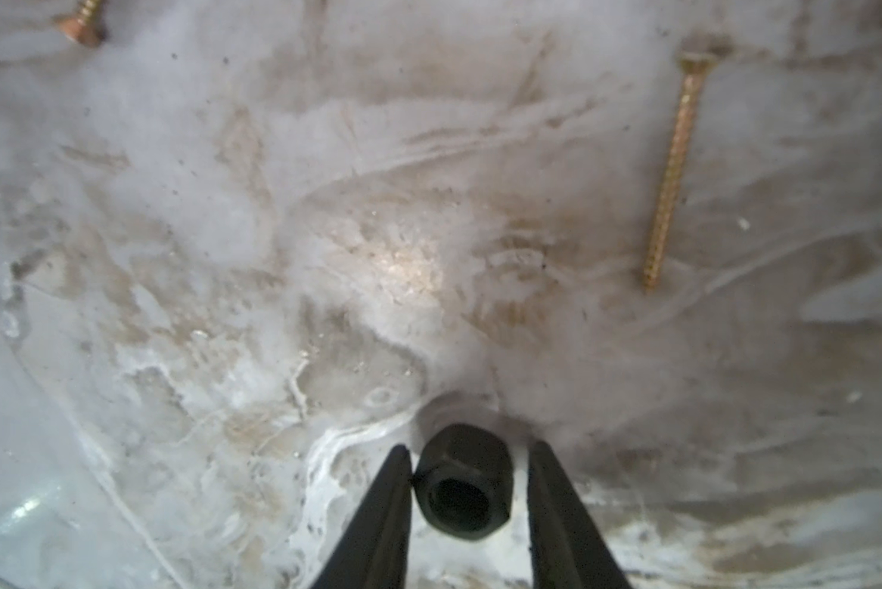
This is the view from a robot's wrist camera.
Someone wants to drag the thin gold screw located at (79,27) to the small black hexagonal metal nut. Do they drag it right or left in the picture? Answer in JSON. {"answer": "right"}
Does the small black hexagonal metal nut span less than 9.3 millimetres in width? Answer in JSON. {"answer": false}
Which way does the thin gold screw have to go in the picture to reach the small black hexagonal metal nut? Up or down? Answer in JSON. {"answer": "down"}
